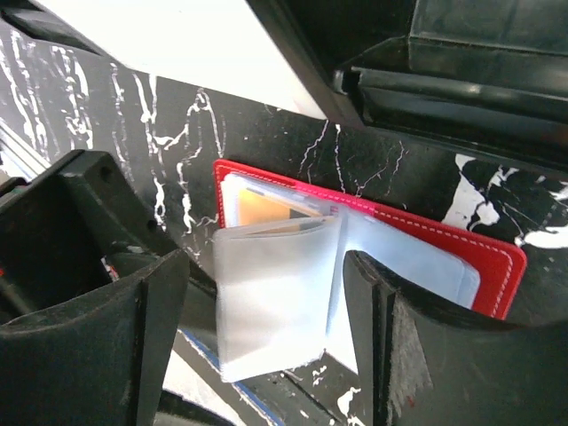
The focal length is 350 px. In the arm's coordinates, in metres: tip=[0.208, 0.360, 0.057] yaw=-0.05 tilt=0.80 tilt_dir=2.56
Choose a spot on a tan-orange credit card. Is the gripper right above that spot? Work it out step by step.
Tan-orange credit card: pixel (264, 211)
Going straight down, the gripper lands at: (285, 243)
Error right in the picture: about -0.028 m
Error up in the picture: about 0.000 m
Picture right, in the arm's axes = (cos(yaw), sin(yaw)) = (cos(-0.05), sin(-0.05)) = (0.999, -0.050)
Picture up, in the arm's axes = (-sin(yaw), cos(yaw)) = (0.050, 0.999)
Move = error right * picture right + error up * picture up = -0.028 * (0.999, -0.050) + 0.000 * (0.050, 0.999) = (-0.028, 0.001) m
Goal = tip + move = (0.208, 0.360) + (-0.028, 0.001) = (0.180, 0.361) m
Length of the move = sqrt((-0.028)^2 + 0.001^2) = 0.028 m
Lined up (within 0.02 m)? 0.028 >= 0.02, so no
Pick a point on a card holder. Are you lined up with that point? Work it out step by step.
Card holder: pixel (485, 263)
Going straight down, the gripper lands at: (285, 243)
Error right in the picture: about 0.075 m
Error up in the picture: about 0.010 m, ignoring height (the point only appears below the landing spot because of the viewpoint)
Picture right, in the arm's axes = (cos(yaw), sin(yaw)) = (cos(-0.05), sin(-0.05)) = (0.999, -0.050)
Picture up, in the arm's axes = (-sin(yaw), cos(yaw)) = (0.050, 0.999)
Move = error right * picture right + error up * picture up = 0.075 * (0.999, -0.050) + 0.010 * (0.050, 0.999) = (0.075, 0.006) m
Goal = tip + move = (0.208, 0.360) + (0.075, 0.006) = (0.283, 0.366) m
Length of the move = sqrt(0.075^2 + 0.006^2) = 0.075 m
Lined up (within 0.02 m)? 0.075 >= 0.02, so no
